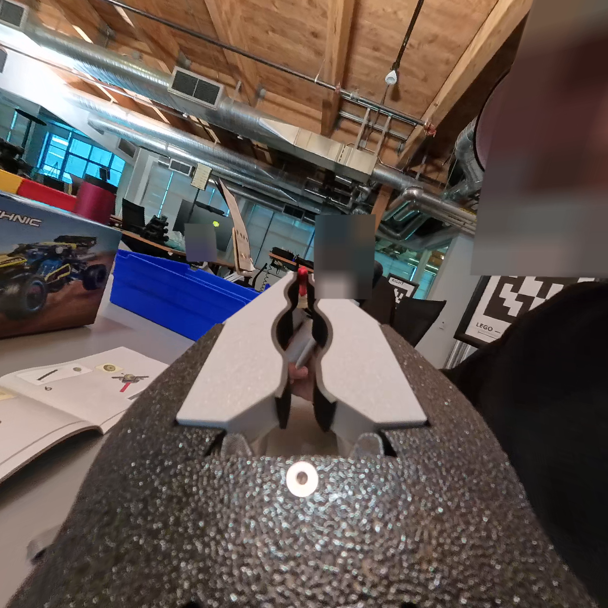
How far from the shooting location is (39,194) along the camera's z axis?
1.562m

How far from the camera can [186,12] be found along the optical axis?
9.799 feet

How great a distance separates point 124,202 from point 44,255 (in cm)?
391.2

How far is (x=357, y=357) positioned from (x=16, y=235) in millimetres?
343

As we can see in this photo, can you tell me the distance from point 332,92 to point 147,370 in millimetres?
3815

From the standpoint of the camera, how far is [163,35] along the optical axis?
3.280 m

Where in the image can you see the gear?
(305, 301)

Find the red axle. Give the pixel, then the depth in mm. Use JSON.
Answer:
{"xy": [302, 279], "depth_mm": 132}

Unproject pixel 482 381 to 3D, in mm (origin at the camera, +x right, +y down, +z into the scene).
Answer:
(214, 93, 306)

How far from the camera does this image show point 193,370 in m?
0.078

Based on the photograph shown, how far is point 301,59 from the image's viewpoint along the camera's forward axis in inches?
122.19

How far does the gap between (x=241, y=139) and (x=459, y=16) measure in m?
3.797

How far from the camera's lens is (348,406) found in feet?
0.221

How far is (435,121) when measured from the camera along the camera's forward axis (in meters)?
2.836

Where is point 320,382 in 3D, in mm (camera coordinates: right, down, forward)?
(5, 23, 74)

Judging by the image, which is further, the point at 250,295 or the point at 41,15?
the point at 41,15

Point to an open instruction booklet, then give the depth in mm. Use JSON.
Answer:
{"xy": [66, 395], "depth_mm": 221}

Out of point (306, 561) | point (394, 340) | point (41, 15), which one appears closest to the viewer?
point (306, 561)

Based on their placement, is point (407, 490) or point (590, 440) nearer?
point (407, 490)

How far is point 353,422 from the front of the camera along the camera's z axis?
67 mm
